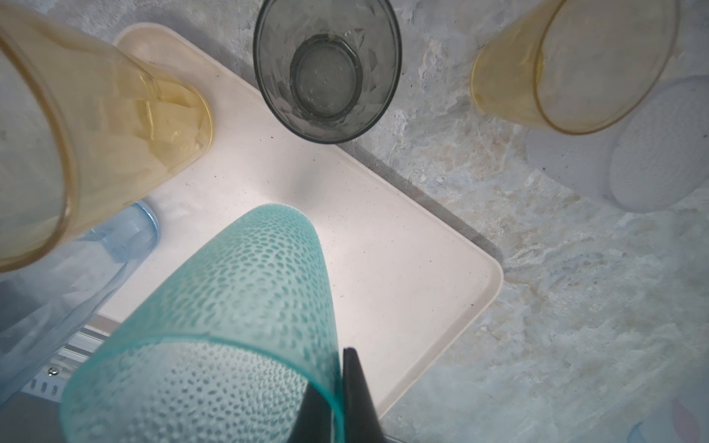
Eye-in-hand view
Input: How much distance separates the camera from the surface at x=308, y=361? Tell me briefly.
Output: Approximately 6.8 cm.
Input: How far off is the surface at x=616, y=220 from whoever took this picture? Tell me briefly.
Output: Close to 25.8 cm.
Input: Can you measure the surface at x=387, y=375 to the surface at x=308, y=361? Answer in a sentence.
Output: It's about 29.0 cm.
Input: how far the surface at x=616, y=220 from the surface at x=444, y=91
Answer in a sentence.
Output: They're about 23.0 cm apart.
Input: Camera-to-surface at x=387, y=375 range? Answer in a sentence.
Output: I'd say 31.1 cm.
